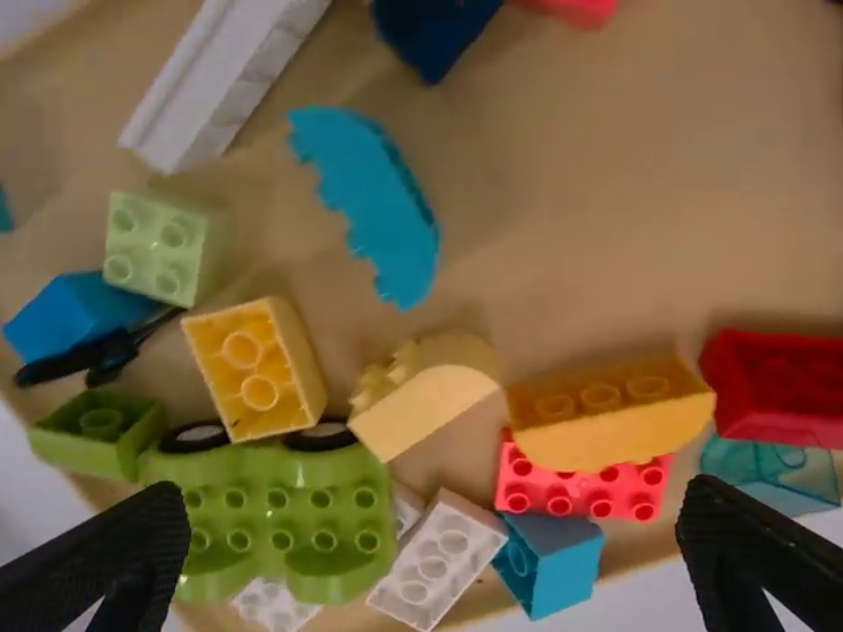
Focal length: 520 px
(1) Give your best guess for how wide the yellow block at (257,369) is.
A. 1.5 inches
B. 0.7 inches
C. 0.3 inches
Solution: A
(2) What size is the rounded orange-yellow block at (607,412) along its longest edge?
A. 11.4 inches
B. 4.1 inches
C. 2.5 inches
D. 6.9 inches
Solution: C
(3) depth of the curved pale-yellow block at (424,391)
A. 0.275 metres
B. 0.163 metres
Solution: B
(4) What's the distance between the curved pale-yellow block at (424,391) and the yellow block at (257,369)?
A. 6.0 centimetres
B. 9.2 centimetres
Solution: A
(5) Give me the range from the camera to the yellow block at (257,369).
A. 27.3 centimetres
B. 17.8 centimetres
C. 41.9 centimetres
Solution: B
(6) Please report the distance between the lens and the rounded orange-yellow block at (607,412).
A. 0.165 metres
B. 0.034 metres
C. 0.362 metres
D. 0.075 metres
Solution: A
